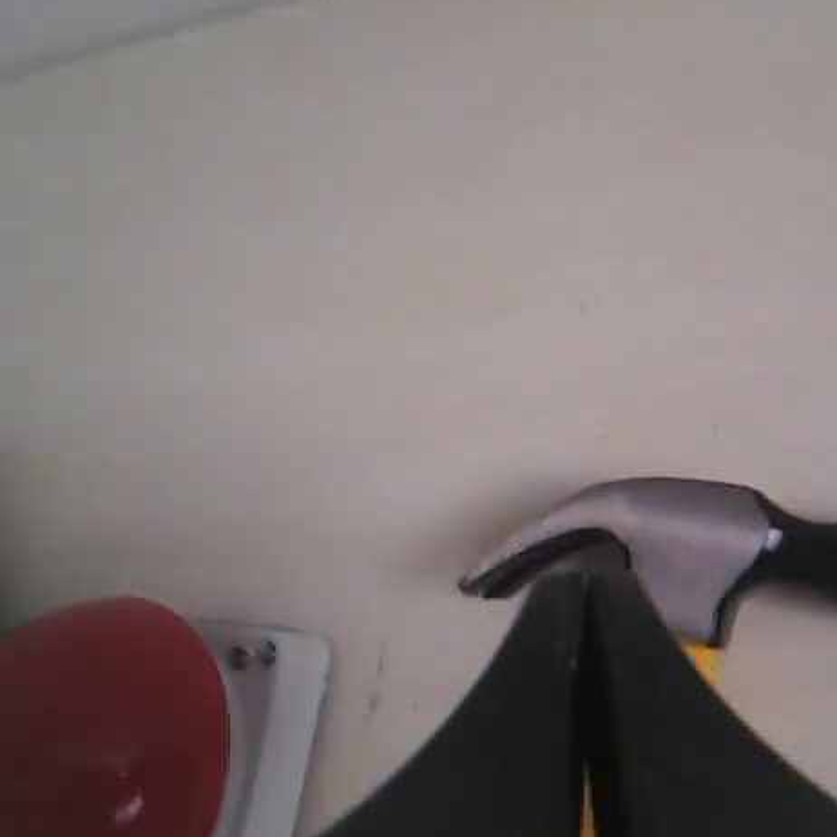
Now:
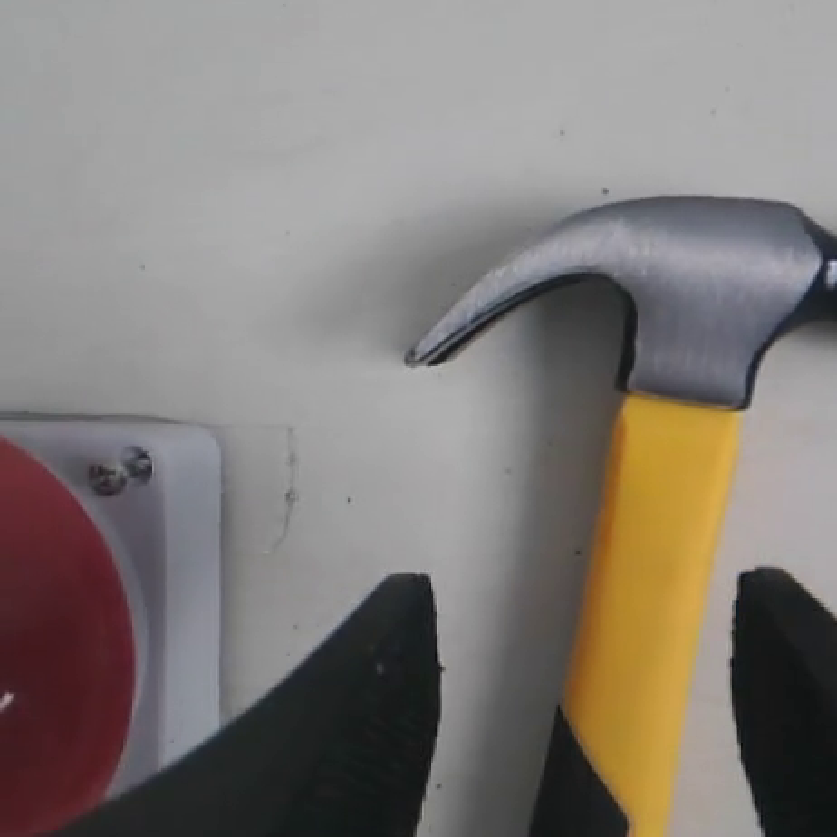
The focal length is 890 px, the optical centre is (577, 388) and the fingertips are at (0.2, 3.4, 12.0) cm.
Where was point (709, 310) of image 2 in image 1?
[685, 563]
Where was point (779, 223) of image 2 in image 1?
[740, 500]
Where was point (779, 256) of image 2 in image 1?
[739, 524]
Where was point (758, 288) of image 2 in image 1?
[723, 548]
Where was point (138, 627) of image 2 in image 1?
[234, 777]
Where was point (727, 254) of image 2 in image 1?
[700, 521]
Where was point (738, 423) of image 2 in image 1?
[715, 657]
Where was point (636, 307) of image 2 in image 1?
[631, 556]
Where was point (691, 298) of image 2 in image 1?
[672, 552]
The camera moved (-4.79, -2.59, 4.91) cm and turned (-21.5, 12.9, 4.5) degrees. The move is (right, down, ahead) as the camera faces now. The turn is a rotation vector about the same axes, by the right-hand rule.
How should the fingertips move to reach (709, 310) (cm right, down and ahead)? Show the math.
Same point in image 1: (685, 563)
Lens distortion: small
Without the rotation = (685, 563) rotated by (21.5, -12.9, -4.5) degrees = (482, 223)
Parallax in x = 482 - 709 = -227 px
Pixels from centre = 482 - 577 = -95 px
Depth = (focal length * move right - pixels from centre * move ahead) / parallax = (890 * (-4.79) - (-95) * 4.91) / (-227) = (-4263.1 - (-466.45)) / (-227) = -3796.65 / (-227) = 16.7 cm
Right of the camera = (x - centre x) * depth / focal length = (709 - 577) * 16.7 / 890 = 2.5 cm
Down from the camera = (y - centre y) * depth / focal length = (310 - 388) * 16.7 / 890 = -1.5 cm
From the fingertips = (right, down, depth) - fingertips = (2.5, -1.5, 16.7) - (0.2, 3.4, 12.0) = (2.3, -4.9, 4.7) cm
Would closing now pinch that exact spot? no
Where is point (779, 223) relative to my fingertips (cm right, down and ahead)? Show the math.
Same point in image 1: (740, 500)
Lens distortion: small
Without the rotation = (740, 500) rotated by (21.5, -12.9, -4.5) degrees = (532, 155)
Parallax in x = 532 - 779 = -247 px
Pixels from centre = 532 - 577 = -45 px
Depth = (focal length * move right - pixels from centre * move ahead) / parallax = (890 * (-4.79) - (-45) * 4.91) / (-247) = (-4263.1 - (-220.95)) / (-247) = -4042.15 / (-247) = 16.4 cm
Right of the camera = (x - centre x) * depth / focal length = (779 - 577) * 16.4 / 890 = 3.7 cm
Down from the camera = (y - centre y) * depth / focal length = (223 - 388) * 16.4 / 890 = -3.0 cm
From the fingertips = (right, down, depth) - fingertips = (3.7, -3.0, 16.4) - (0.2, 3.4, 12.0) = (3.5, -6.4, 4.4) cm
Would closing now pinch that exact spot? no
